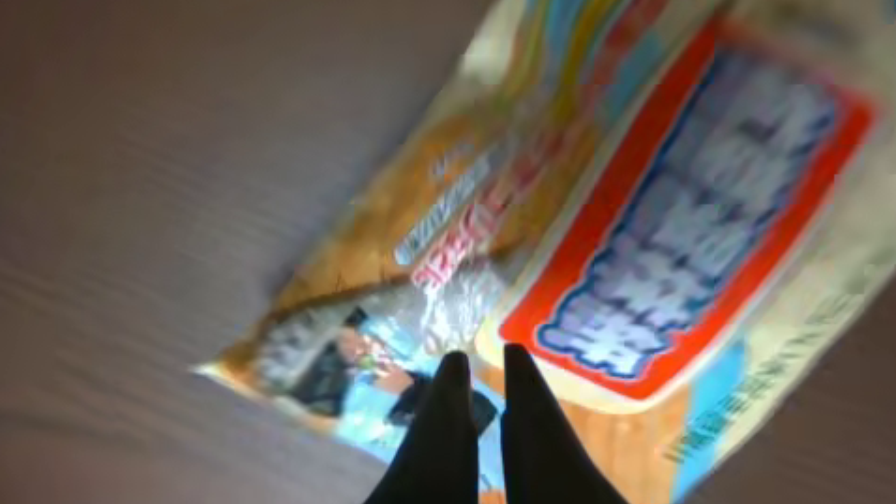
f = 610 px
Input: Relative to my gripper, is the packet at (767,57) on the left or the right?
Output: Right
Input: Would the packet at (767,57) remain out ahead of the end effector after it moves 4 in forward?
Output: No
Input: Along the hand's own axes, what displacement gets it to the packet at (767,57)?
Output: Right: 2.8 in / up: 1.5 in / forward: 2.8 in
